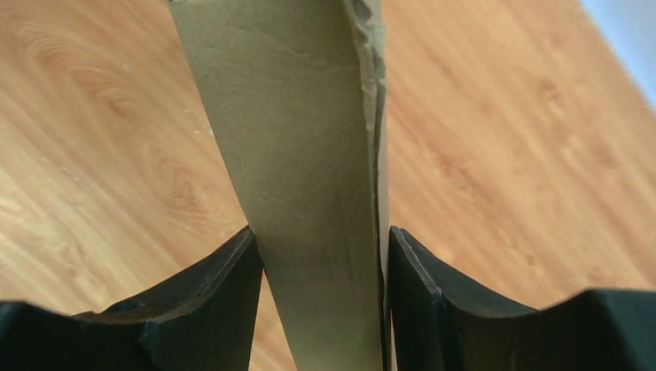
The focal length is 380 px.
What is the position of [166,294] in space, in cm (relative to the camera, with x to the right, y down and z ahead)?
(-3.5, 2.3, 8.0)

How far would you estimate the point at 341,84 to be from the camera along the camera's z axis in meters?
0.095

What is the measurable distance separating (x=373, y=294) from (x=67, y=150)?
237 mm

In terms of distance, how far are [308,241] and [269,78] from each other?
55 mm

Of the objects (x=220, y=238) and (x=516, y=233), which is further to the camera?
(x=516, y=233)

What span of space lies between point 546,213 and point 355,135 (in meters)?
0.412

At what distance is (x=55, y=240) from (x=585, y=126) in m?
0.571

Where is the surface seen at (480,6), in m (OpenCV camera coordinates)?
(0.174, -0.205, 0.438)

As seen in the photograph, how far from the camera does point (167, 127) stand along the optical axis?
0.934 ft

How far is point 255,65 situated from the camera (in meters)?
0.095

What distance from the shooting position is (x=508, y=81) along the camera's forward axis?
439mm

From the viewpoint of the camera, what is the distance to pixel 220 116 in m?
0.103

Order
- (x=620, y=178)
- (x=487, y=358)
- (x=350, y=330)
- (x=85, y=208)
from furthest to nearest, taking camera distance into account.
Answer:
(x=620, y=178) → (x=85, y=208) → (x=350, y=330) → (x=487, y=358)

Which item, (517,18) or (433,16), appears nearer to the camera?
(433,16)

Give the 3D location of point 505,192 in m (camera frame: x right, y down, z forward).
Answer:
(0.192, 0.008, 0.412)

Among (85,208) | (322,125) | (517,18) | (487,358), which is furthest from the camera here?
(517,18)

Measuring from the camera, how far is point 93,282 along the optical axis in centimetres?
25.1

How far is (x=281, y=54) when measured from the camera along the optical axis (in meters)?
0.092

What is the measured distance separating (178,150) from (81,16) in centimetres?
11.7

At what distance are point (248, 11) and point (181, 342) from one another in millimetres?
72

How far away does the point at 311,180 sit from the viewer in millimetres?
112

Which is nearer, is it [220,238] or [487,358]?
[487,358]

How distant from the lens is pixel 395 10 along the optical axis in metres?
0.388
